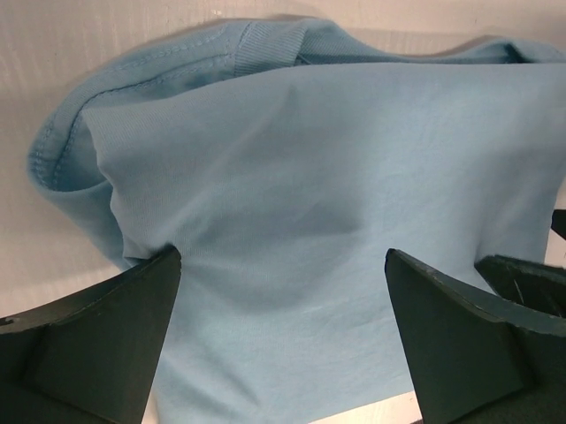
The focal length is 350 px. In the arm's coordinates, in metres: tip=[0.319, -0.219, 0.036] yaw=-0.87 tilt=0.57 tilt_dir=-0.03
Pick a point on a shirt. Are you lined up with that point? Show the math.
Shirt: pixel (327, 202)
Going straight down, the gripper lands at: (279, 255)
Error right in the image ≈ 0.022 m
Error up in the image ≈ 0.020 m
Image right, in the arm's axes = (cos(yaw), sin(yaw)) = (cos(-0.87), sin(-0.87)) = (0.645, -0.764)
Image up, in the arm's axes = (-sin(yaw), cos(yaw)) = (0.764, 0.645)
Move = error right · image right + error up · image up = 0.022 · (0.645, -0.764) + 0.020 · (0.764, 0.645) = (0.029, -0.004) m
Target = tip + move = (0.319, -0.219) + (0.029, -0.004) = (0.348, -0.223) m
Length of the move = √(0.029² + (-0.004)²) = 0.029 m
Lined up (within 0.02 m)? 0.029 ≥ 0.02, so no
